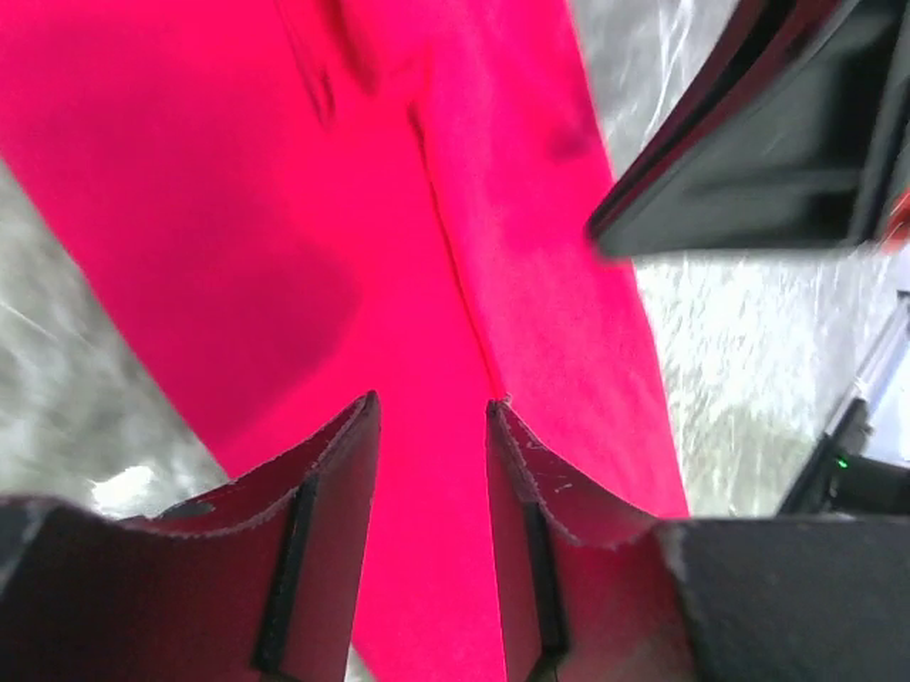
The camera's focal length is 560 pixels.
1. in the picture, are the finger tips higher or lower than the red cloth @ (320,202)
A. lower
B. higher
A
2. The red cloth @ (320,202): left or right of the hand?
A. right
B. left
B
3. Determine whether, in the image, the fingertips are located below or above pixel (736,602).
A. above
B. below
A
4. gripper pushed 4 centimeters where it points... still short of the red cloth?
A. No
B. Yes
B
